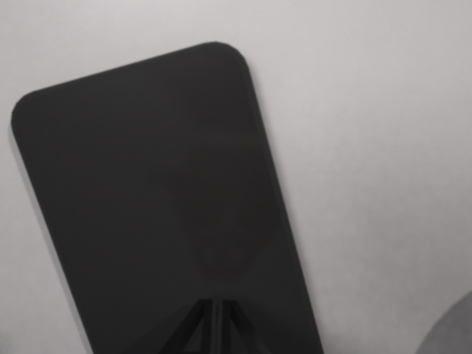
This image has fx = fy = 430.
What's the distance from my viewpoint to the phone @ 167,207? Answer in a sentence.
From the viewpoint of this photo, the phone @ 167,207 is 0.122 m away.
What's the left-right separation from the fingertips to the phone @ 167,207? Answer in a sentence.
The side offset from the fingertips to the phone @ 167,207 works out to 0.014 m left.
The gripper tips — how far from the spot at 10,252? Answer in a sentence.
The distance from the fingertips to the spot at 10,252 is 0.068 m.
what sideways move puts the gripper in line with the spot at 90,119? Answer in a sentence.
Centering the tool tip on the spot at 90,119 calls for a sideways translation of 0.035 m left.
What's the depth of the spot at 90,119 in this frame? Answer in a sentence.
The camera's distance to the spot at 90,119 comes out to 0.118 m.
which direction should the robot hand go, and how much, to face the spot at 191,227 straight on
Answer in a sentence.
To aim the arm at the spot at 191,227, jog it 0.008 m left and 0.019 m up.
